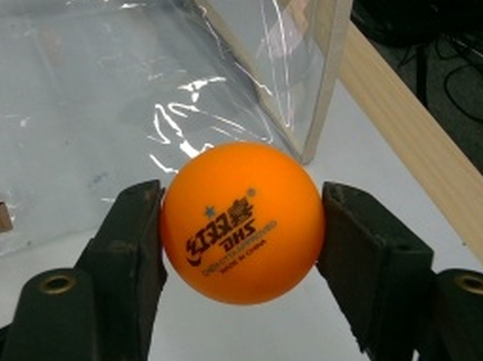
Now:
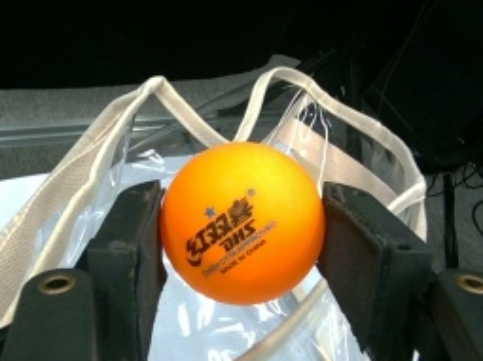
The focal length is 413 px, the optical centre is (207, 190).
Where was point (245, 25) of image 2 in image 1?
out of view
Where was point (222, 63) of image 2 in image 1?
out of view
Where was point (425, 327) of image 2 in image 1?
on the gripper
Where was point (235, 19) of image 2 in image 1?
out of view
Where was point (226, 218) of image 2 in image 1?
moved
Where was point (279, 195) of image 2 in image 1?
moved
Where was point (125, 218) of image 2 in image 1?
on the gripper
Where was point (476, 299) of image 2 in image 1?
on the gripper
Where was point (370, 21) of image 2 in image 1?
out of view
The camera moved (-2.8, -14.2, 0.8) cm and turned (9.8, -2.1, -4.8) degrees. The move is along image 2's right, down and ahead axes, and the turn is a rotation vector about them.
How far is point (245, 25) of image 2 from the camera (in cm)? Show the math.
Same point in image 1: out of view, so can't triangulate
Estimated depth ≈ 132.0 cm
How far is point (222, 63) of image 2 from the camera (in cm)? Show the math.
Same point in image 1: out of view, so can't triangulate
Estimated depth ≈ 142.3 cm
